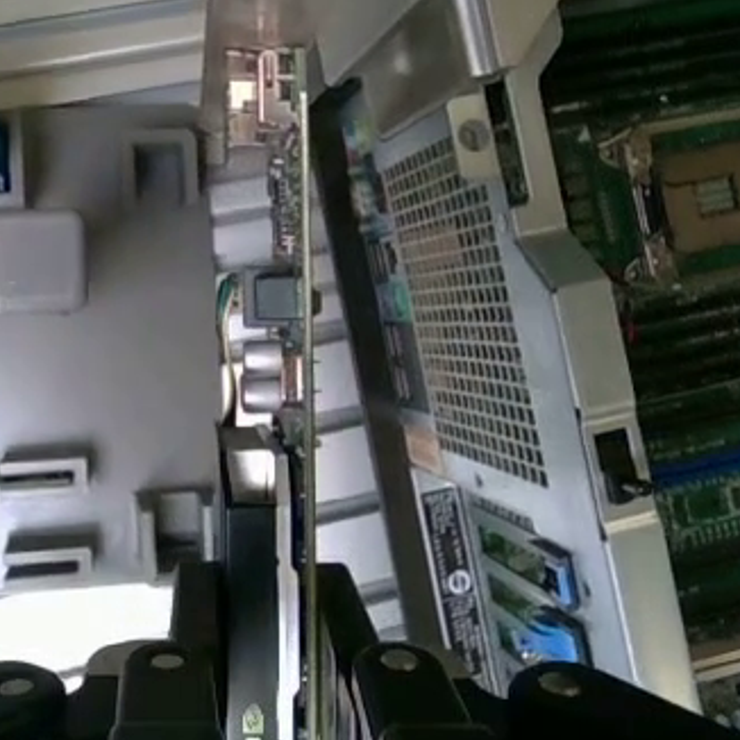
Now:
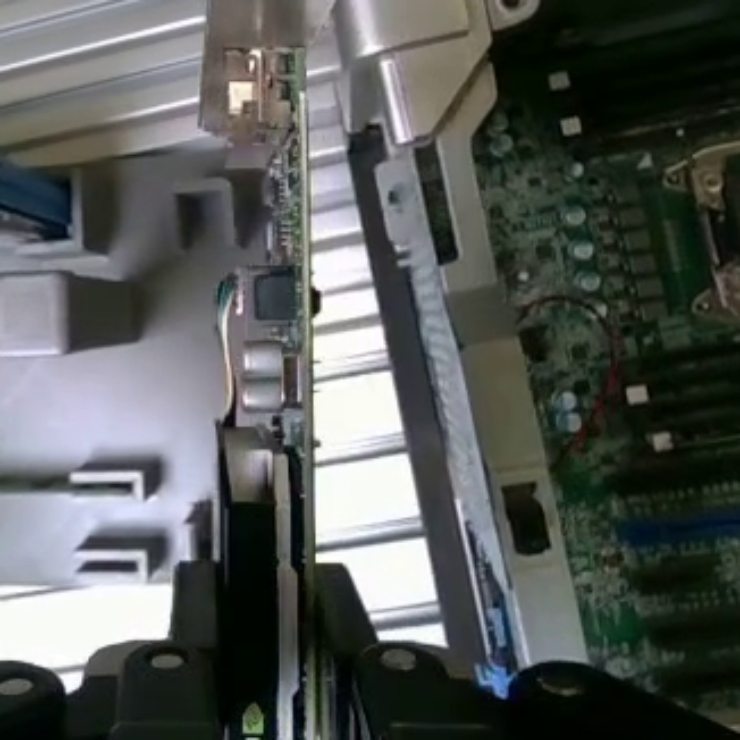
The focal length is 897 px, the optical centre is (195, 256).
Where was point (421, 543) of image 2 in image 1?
[365, 522]
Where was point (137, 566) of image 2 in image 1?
[78, 567]
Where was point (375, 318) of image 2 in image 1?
[331, 286]
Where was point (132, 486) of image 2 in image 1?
[74, 476]
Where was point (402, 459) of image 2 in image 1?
[351, 435]
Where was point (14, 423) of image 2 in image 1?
out of view
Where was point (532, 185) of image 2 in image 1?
hidden
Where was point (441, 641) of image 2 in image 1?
[390, 620]
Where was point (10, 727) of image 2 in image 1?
on the gripper
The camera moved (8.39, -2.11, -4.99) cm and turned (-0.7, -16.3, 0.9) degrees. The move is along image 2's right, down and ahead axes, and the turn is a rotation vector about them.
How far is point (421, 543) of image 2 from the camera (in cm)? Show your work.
Same point in image 1: (365, 522)
Lens distortion: small
Without the rotation = (365, 522) rotated by (0.7, 16.3, -0.9) degrees = (656, 532)
Disparity in x = 656 − 421 = 235 px
Pixels from centre = 656 − 195 = 461 px
Depth = (focal length × move right − pixels from centre × move ahead) / disparity = (897 × 8.39 − 461 × (-4.99)) / 235 = (7525.83 − (-2300.39)) / 235 = 9826.22 / 235 = 41.8 cm
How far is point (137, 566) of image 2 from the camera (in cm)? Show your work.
Same point in image 1: (78, 567)
Lens distortion: small
Without the rotation = (78, 567) rotated by (0.7, 16.3, -0.9) degrees = (340, 556)
Disparity in x = 340 − 137 = 203 px
Pixels from centre = 340 − 195 = 145 px
Depth = (focal length × move right − pixels from centre × move ahead) / disparity = (897 × 8.39 − 145 × (-4.99)) / 203 = (7525.83 − (-723.55)) / 203 = 8249.38 / 203 = 40.6 cm
